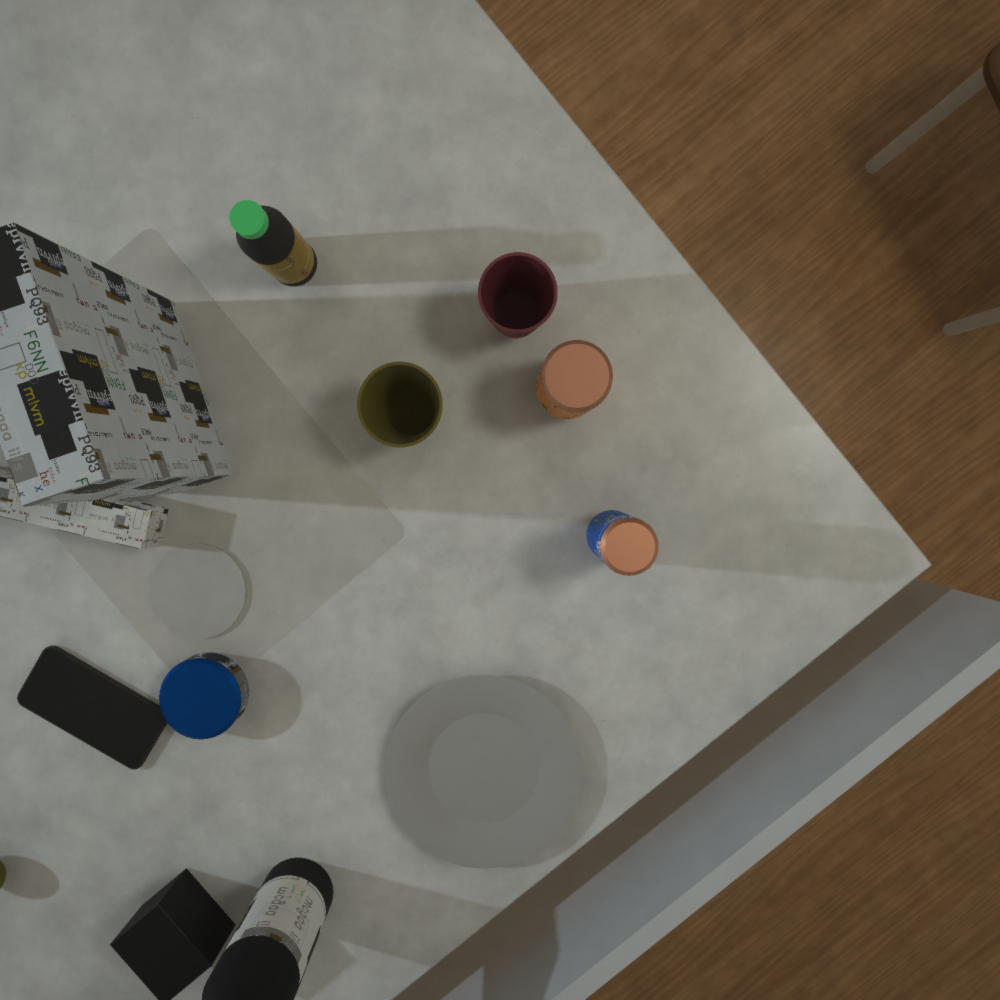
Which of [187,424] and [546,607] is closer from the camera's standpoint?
[187,424]

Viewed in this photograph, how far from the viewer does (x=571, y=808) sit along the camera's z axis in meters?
0.89

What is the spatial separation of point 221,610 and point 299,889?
0.29 m

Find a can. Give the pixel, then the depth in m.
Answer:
[573, 379], 0.761 m

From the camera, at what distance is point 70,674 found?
88.9 cm

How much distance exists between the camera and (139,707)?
35.06 inches

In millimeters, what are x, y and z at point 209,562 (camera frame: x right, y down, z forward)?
(-307, 66, 888)

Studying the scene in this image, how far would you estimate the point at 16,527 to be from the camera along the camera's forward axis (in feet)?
2.92

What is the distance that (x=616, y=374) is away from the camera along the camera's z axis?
883 millimetres

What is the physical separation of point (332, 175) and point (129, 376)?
1.056 feet

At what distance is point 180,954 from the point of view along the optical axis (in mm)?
832

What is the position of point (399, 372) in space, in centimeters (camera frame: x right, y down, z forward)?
(-9.7, -12.4, 81.3)

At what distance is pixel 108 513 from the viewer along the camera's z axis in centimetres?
84.5

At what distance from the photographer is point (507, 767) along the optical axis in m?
0.90

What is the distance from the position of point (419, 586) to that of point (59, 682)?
0.40 metres

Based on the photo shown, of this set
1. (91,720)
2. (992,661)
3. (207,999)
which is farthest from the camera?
(91,720)

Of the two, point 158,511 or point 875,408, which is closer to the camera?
point 158,511

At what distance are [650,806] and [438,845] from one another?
0.852ft
